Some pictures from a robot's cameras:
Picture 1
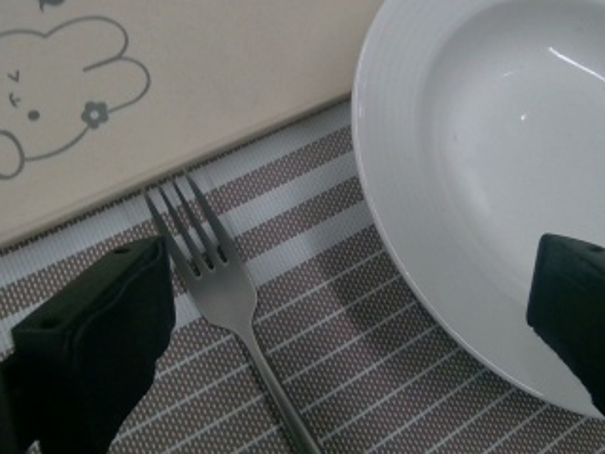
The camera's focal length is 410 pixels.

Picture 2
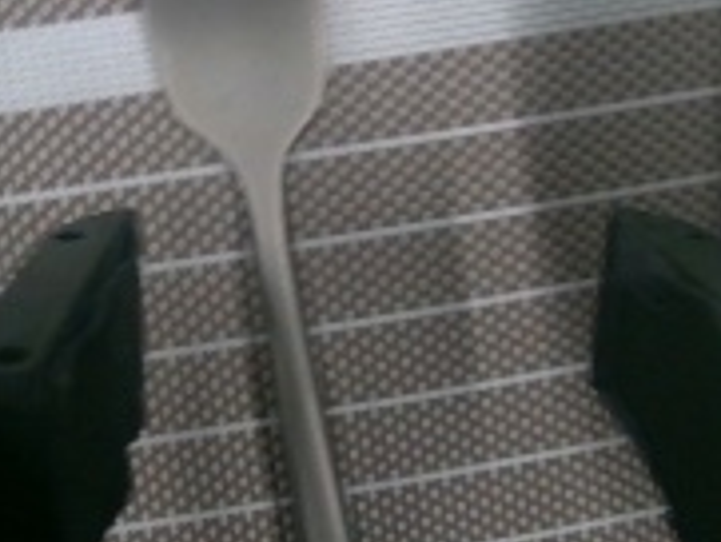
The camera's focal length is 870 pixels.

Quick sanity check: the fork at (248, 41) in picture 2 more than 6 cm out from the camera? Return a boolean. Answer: true
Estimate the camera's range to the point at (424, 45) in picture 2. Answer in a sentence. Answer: The point at (424, 45) in picture 2 lies at roughly 12.6 cm from the camera.
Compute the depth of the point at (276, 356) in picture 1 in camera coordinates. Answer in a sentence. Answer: Judging by eye, the point at (276, 356) in picture 1 is 16.3 cm from the camera.
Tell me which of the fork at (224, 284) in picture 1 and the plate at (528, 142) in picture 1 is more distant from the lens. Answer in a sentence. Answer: When the fork at (224, 284) in picture 1 and the plate at (528, 142) in picture 1 are compared by camera distance, the farther is the plate.
